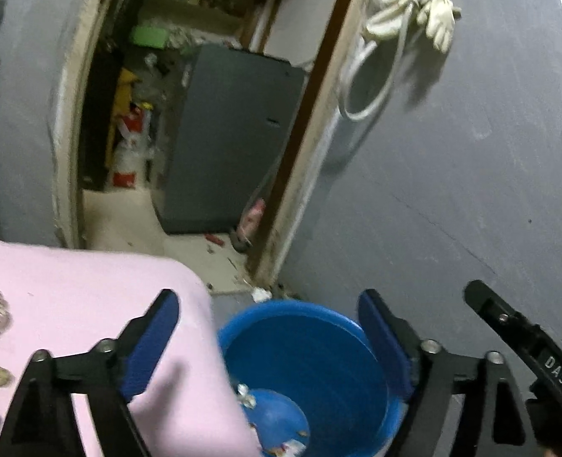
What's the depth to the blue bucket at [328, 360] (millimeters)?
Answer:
about 410 mm
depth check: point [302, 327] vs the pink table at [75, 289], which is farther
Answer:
point [302, 327]
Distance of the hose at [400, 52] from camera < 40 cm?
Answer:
no
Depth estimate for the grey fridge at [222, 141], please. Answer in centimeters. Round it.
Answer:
about 99 cm
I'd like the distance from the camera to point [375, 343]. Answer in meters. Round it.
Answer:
about 0.09 m
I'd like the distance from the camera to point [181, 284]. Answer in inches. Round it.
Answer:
about 10 in
